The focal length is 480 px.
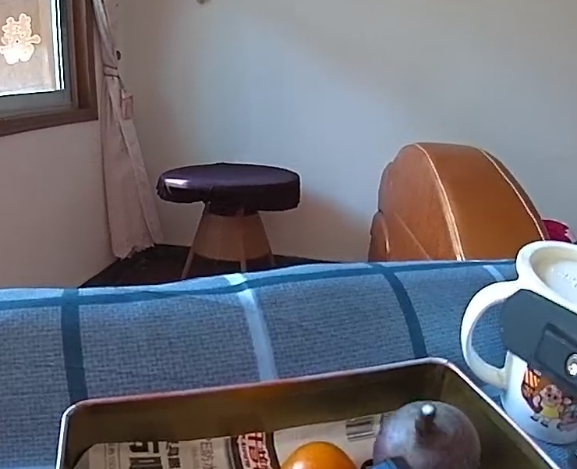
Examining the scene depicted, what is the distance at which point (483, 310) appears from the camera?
0.889 feet

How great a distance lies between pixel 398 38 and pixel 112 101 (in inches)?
55.09

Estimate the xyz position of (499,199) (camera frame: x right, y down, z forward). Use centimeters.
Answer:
(54.6, -10.9, 114.5)

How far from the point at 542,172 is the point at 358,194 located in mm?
1011

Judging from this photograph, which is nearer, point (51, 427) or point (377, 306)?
point (51, 427)

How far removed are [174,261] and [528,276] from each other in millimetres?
2242

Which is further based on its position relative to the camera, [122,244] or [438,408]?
[122,244]

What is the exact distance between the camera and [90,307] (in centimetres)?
25.3

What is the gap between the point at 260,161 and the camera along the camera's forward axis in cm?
240.7

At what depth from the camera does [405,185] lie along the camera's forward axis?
61.43 inches

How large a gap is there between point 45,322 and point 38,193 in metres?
1.70

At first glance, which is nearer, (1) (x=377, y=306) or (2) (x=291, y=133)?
(1) (x=377, y=306)

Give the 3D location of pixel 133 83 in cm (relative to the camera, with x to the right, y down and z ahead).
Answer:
(-76.2, -81.5, 233.5)

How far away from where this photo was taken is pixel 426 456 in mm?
181

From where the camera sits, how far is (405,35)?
215.5 centimetres

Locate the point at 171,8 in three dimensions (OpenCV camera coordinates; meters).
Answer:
(-0.520, -1.188, 2.224)

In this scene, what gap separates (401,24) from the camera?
7.027 ft

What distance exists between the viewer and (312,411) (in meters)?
0.23

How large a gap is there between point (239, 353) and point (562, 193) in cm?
251.7

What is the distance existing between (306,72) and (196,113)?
594mm

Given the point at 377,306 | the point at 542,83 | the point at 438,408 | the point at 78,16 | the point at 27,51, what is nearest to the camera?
the point at 438,408

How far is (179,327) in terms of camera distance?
0.26 m

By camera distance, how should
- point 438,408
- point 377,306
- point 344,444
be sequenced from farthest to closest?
point 377,306, point 344,444, point 438,408
